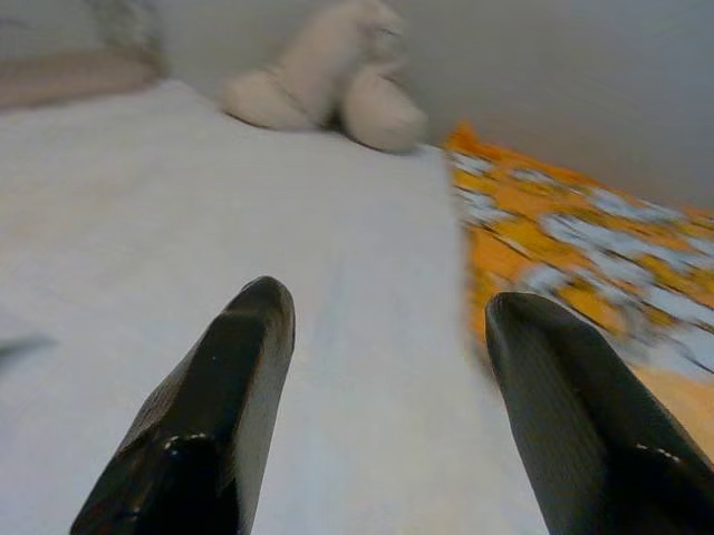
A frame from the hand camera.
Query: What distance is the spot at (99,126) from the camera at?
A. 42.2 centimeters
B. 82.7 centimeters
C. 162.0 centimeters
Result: B.
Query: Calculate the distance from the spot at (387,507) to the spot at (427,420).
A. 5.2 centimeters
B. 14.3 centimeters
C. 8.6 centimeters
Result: C.
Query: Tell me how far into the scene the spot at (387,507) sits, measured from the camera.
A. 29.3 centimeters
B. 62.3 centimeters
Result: A.
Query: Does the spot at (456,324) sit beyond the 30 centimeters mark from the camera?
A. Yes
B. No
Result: A.
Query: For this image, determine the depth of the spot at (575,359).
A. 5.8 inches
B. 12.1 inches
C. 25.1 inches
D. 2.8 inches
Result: D.
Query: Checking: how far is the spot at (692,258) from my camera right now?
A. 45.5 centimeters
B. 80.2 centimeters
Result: B.
